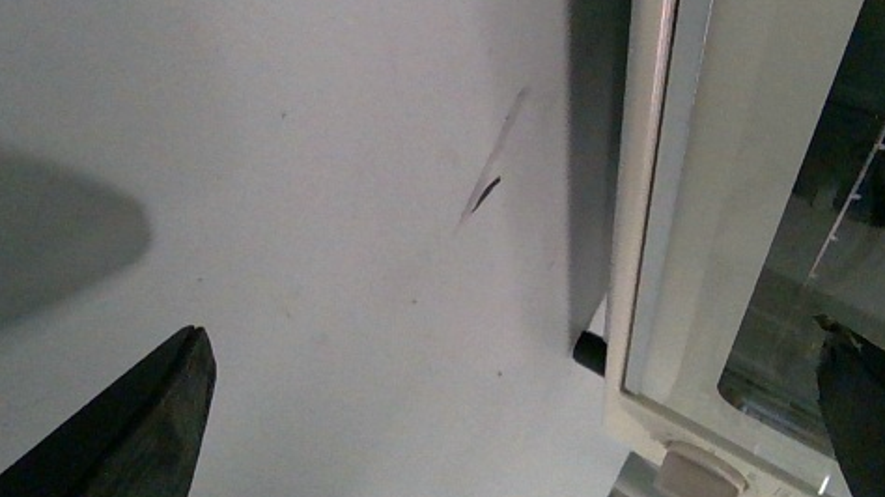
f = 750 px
Depth-wise, along the approach, the oven near 732,92 lies in front of the fingers by 7.6 centimetres.
To line up with the oven near 732,92, the gripper must shift right.
